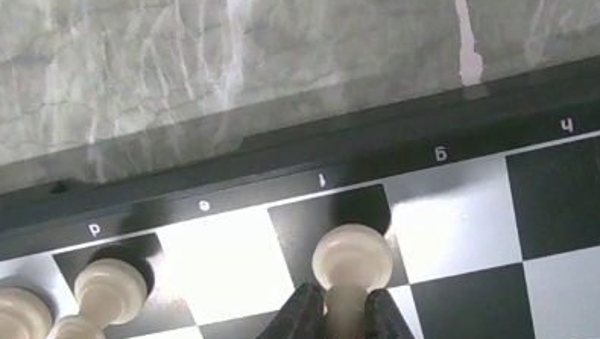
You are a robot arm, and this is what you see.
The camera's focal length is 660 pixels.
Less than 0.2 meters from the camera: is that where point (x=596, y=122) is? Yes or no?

yes

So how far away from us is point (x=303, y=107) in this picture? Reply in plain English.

Point (x=303, y=107) is at a depth of 18.1 centimeters.

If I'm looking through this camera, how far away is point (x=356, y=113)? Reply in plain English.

Point (x=356, y=113) lies at roughly 17.7 centimeters from the camera.

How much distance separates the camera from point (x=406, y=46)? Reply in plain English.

From the viewpoint of this photo, point (x=406, y=46) is 17.1 centimeters away.

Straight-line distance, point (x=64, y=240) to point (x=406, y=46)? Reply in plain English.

The straight-line distance between point (x=64, y=240) and point (x=406, y=46) is 10.6 centimeters.

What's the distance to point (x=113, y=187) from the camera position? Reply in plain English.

The z-distance from the camera to point (x=113, y=187) is 18.2 centimeters.

